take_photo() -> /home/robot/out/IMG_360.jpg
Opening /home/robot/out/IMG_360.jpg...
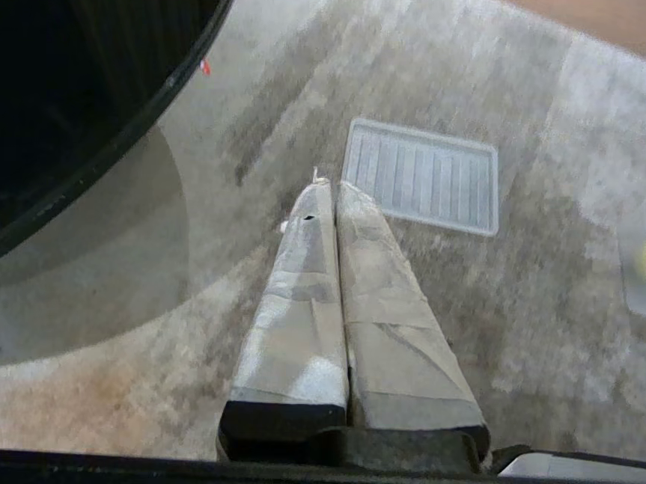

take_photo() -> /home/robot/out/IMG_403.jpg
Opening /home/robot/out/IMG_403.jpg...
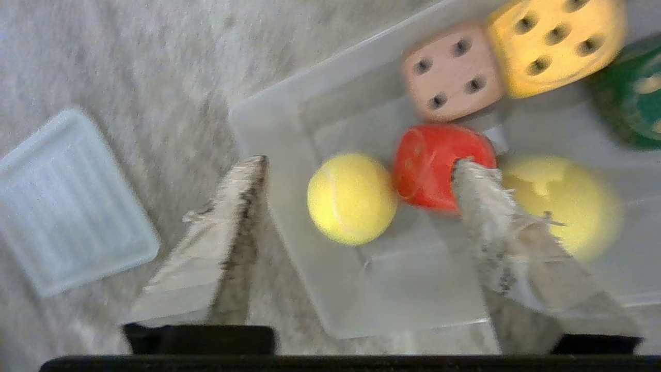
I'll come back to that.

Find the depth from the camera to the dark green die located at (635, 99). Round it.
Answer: approx. 0.17 metres
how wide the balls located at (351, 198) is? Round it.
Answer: approx. 0.06 metres
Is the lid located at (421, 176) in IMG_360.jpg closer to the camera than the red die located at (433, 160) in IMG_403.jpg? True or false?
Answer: false
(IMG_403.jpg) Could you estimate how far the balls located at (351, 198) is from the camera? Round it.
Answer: approx. 0.23 metres
